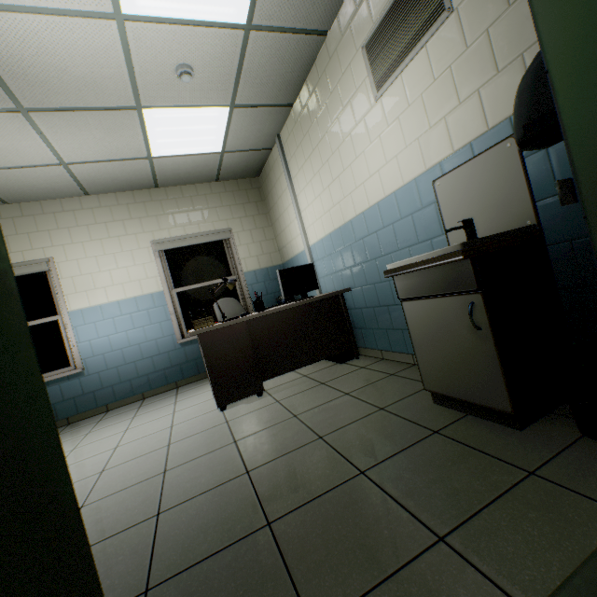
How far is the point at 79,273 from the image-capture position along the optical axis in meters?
4.54

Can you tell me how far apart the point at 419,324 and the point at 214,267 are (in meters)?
4.26

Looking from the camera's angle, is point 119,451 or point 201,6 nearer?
point 201,6

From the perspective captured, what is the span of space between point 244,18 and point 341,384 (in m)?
3.31

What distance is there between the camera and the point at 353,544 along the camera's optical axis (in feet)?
3.63

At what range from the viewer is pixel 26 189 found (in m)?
4.06

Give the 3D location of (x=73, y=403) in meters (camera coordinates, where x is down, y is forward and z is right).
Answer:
(1.54, 4.38, -3.30)

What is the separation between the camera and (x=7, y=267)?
0.43m

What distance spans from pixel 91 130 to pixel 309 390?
3.67 m

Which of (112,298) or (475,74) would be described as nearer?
(475,74)

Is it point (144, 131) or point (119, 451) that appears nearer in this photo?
point (119, 451)

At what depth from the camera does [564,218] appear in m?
1.56

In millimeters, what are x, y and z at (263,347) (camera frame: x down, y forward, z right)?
(537, 3273, -384)

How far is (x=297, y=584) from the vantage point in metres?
1.01

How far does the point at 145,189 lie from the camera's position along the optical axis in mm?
4957

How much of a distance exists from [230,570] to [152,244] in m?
4.74

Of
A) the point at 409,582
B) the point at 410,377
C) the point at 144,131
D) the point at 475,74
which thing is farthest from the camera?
the point at 144,131

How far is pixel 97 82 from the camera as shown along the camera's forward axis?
2719 millimetres

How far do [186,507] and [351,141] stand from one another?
10.5 ft

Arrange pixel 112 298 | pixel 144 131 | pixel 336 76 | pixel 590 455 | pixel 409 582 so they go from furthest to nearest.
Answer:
pixel 112 298 → pixel 144 131 → pixel 336 76 → pixel 590 455 → pixel 409 582

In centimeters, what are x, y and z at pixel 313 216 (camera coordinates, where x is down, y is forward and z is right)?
(-111, 405, 21)

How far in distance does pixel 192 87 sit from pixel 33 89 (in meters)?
1.36

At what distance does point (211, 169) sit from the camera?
4852mm
